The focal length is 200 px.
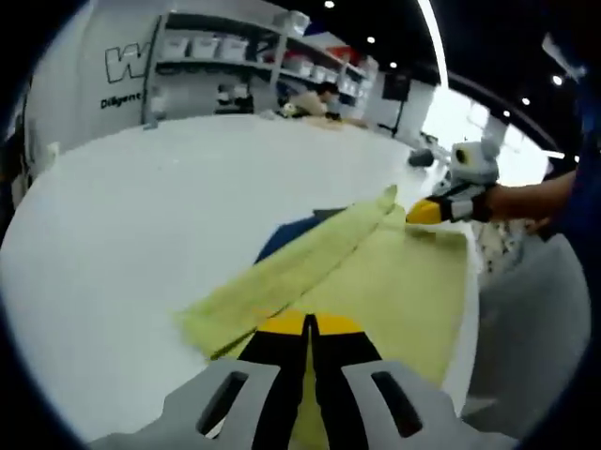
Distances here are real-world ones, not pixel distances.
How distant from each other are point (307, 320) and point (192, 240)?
0.142 meters

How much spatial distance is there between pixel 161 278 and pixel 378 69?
598.3 cm

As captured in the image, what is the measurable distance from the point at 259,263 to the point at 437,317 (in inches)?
7.04

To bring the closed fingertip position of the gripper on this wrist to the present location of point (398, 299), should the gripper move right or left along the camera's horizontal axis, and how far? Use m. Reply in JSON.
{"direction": "right", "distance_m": 0.090}

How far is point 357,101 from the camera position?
3.965 m

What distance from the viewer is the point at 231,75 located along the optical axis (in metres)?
2.069

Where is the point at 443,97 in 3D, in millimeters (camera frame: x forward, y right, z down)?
(3479, 3645, -3350)

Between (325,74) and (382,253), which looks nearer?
(382,253)

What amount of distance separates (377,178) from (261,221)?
349mm

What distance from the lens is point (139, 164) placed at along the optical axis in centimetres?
29.2

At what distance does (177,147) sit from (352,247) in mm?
461

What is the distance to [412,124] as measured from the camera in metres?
4.339

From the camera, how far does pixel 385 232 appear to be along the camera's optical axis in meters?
0.256

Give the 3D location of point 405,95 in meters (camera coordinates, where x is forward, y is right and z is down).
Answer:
(1.505, 1.006, -1.308)

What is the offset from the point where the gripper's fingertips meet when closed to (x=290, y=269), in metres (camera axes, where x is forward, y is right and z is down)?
(0.046, -0.010, -0.012)

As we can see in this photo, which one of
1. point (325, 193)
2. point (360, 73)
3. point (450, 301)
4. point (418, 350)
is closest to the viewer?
point (418, 350)

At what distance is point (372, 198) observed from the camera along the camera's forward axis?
1.161 feet

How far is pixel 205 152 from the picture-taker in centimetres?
38.8

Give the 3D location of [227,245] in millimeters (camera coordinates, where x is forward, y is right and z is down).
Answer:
(187, -77, 20)

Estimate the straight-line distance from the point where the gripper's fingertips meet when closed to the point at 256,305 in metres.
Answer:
0.034

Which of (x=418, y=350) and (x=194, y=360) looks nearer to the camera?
(x=194, y=360)

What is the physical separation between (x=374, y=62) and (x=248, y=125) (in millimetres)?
5056

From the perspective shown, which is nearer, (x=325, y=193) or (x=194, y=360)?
(x=194, y=360)

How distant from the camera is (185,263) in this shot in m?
0.155

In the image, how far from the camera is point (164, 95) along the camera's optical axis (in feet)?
3.931

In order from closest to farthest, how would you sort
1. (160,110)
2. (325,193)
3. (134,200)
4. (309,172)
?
1. (134,200)
2. (325,193)
3. (309,172)
4. (160,110)

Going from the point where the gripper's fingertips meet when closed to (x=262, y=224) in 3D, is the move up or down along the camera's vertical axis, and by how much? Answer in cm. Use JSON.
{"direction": "up", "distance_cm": 5.1}
